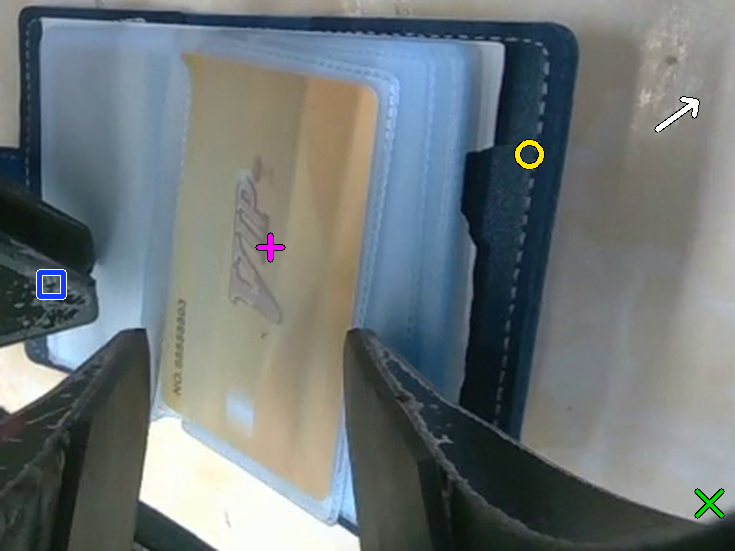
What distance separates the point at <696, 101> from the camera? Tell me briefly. 14.2 cm or so.
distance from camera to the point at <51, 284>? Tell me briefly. That's 17.4 cm.
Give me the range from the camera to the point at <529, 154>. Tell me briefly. Around 14.3 cm.
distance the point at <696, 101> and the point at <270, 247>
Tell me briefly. Approximately 8.3 cm.
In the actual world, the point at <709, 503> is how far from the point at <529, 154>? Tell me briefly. My estimate is 7.2 cm.
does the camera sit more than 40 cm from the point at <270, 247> No.
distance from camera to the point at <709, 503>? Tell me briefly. Approximately 15.6 cm.
